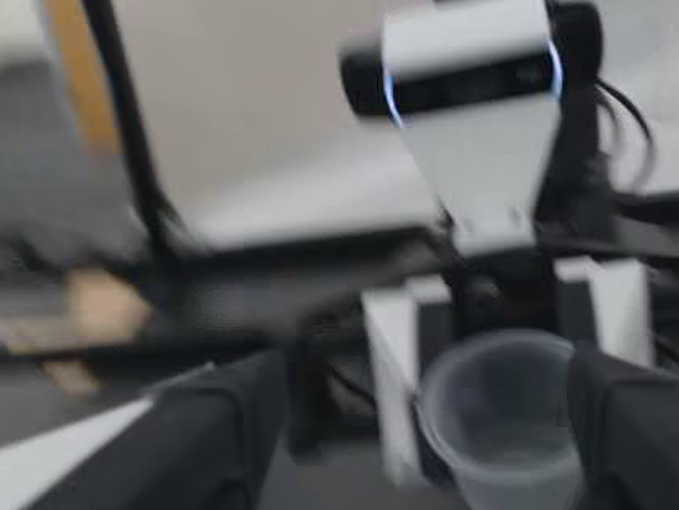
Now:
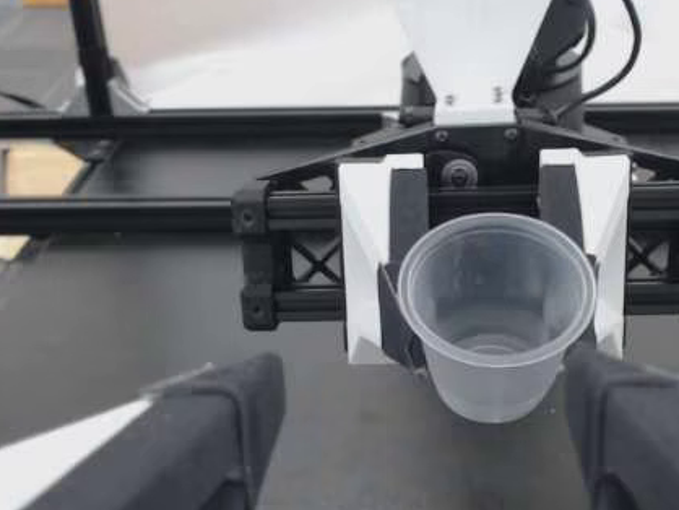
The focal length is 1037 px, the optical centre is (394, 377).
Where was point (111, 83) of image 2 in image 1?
[168, 224]
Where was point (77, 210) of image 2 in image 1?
[138, 345]
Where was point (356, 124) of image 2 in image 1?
[402, 238]
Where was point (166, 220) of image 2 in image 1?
[224, 348]
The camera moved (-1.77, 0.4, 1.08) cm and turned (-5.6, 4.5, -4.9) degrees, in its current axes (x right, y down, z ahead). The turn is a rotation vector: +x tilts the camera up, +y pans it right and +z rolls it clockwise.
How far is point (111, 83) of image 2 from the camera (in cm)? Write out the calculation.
In image 1: (168, 224)
Lens distortion: small
Without the rotation = (168, 224) rotated by (5.6, -4.5, 4.9) degrees = (94, 91)
Shift in x = 94 - 111 = -17 px
Pixels from centre = 94 - 394 = -300 px
Depth = (focal length * move right - pixels from centre * move ahead) / shift = (1037 * (-1.77) - (-300) * 1.08) / (-17) = (-1835.49 - (-324)) / (-17) = -1511.49 / (-17) = 88.9 cm
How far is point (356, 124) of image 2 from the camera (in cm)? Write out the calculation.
In image 1: (402, 238)
Lens distortion: small
Without the rotation = (402, 238) rotated by (5.6, -4.5, 4.9) degrees = (336, 130)
Shift in x = 336 - 356 = -20 px
Pixels from centre = 336 - 394 = -58 px
Depth = (focal length * move right - pixels from centre * move ahead) / shift = (1037 * (-1.77) - (-58) * 1.08) / (-20) = (-1835.49 - (-62.64)) / (-20) = -1772.85 / (-20) = 88.6 cm
